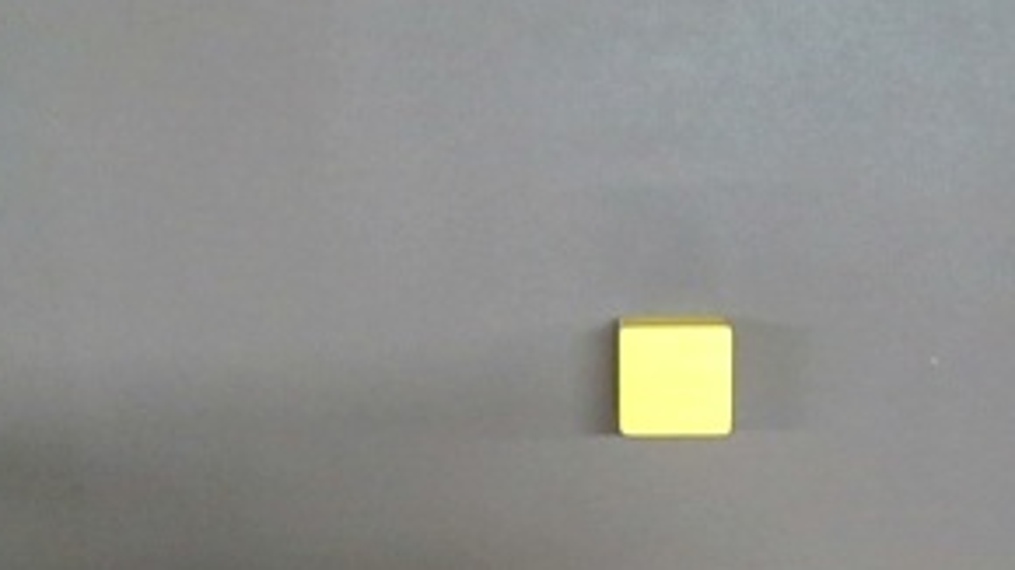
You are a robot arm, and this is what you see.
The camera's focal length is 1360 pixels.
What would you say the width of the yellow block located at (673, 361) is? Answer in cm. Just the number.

5

